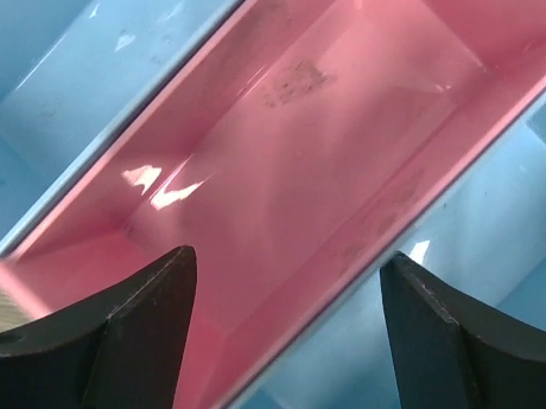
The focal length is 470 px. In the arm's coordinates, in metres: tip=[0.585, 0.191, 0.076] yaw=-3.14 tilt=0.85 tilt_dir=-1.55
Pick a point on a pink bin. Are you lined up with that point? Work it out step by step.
Pink bin: pixel (399, 39)
Where the gripper would land, going straight down: (290, 243)
Offset right in the image ≈ 0.045 m
Offset up in the image ≈ 0.086 m
Image right, in the arm's axes = (cos(yaw), sin(yaw)) = (cos(-3.14), sin(-3.14)) = (-1.000, -0.002)
Image up, in the arm's axes = (-sin(yaw), cos(yaw)) = (0.002, -1.000)
Move = offset right · image right + offset up · image up = 0.045 · (-1.000, -0.002) + 0.086 · (0.002, -1.000) = (-0.045, -0.086) m
Goal = tip + move = (0.585, 0.191) + (-0.045, -0.086) = (0.540, 0.105) m
Distance to move = √((-0.045)² + (-0.086)²) = 0.097 m
Lined up (within 0.02 m)? 0.097 ≥ 0.02, so no
